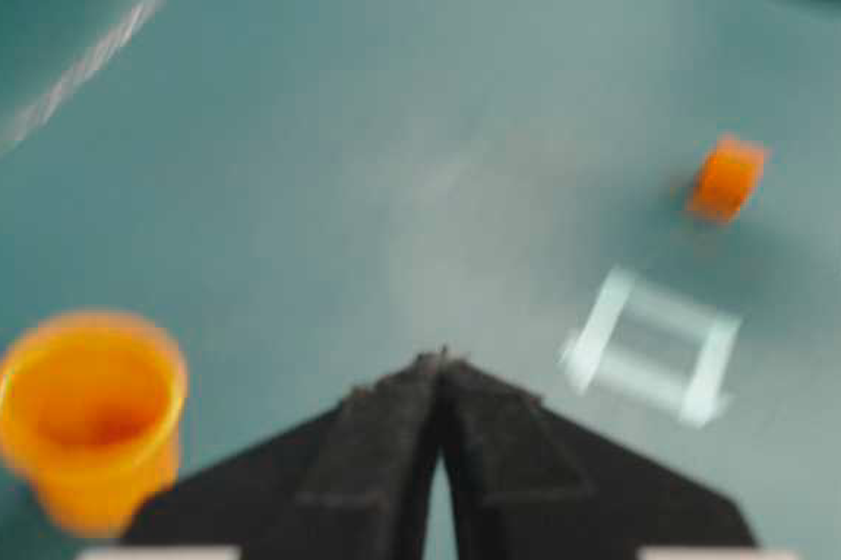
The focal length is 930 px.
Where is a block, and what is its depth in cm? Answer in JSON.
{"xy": [727, 177], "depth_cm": 48.2}
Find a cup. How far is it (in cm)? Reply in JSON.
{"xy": [89, 417], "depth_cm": 36.2}
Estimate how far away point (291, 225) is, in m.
0.45
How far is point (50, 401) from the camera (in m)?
0.34
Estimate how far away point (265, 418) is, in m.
0.38
